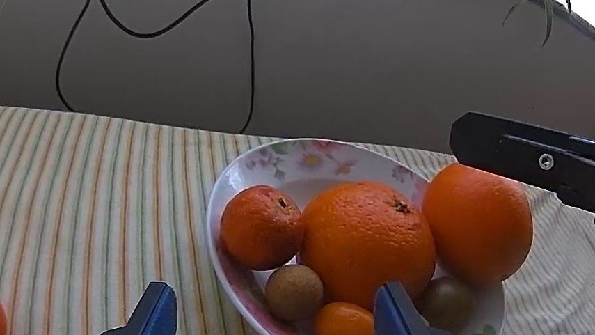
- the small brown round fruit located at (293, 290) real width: 2.4 cm
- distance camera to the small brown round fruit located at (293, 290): 17.1 cm
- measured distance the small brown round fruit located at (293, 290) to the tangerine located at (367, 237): 4.0 cm
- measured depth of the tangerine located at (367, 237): 18.2 cm
